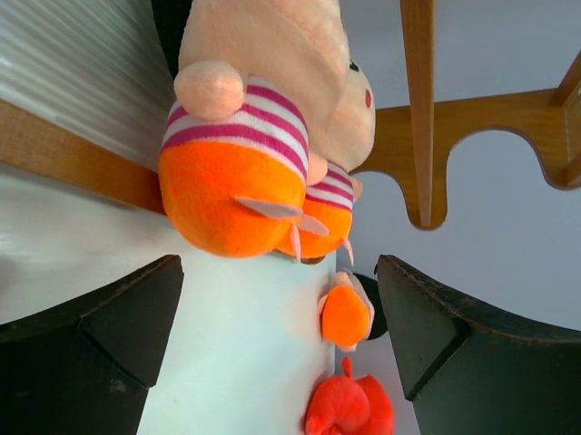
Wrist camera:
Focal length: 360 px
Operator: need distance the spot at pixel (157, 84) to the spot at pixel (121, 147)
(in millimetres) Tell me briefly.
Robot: Straight-line distance, the spot at pixel (157, 84) to the spot at pixel (121, 147): 51 millimetres.
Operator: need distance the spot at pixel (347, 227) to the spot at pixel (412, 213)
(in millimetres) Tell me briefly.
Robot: Straight-line distance, the spot at pixel (347, 227) to the spot at pixel (412, 213): 138 millimetres.
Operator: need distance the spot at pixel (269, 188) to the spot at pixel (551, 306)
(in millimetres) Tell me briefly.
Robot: Straight-line distance, the spot at pixel (269, 188) to the spot at pixel (551, 306): 610 millimetres.
